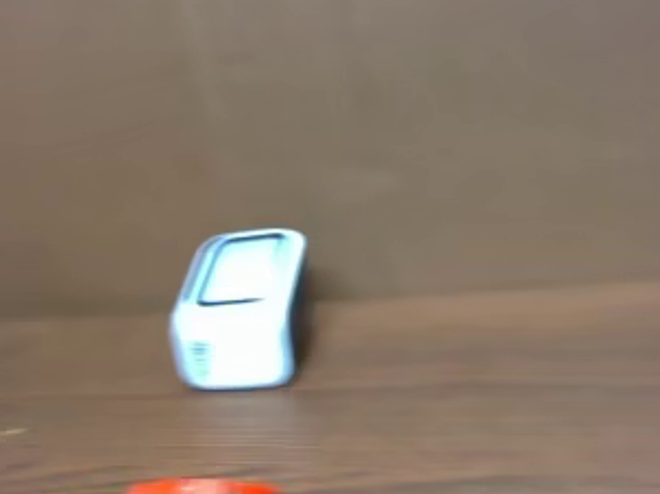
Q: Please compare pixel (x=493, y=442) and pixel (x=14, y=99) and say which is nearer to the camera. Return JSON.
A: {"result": "pixel (x=493, y=442)"}
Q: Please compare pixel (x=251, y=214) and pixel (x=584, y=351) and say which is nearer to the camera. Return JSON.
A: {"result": "pixel (x=584, y=351)"}
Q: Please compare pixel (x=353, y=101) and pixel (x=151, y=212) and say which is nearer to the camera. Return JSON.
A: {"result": "pixel (x=353, y=101)"}
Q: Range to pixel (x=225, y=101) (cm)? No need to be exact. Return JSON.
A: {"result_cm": 66}
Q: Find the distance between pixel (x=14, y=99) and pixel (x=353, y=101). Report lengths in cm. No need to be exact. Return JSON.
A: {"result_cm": 36}
